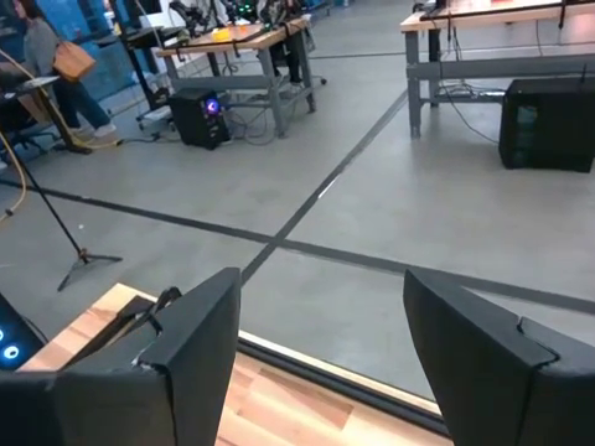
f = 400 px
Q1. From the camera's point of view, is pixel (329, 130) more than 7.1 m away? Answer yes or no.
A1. no

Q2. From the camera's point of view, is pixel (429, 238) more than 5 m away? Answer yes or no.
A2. no

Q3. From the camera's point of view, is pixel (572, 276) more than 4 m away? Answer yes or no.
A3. no

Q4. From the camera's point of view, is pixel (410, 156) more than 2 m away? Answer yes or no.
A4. yes

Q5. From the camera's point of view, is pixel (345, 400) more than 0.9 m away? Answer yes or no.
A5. no

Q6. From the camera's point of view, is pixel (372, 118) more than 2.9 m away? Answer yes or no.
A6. yes

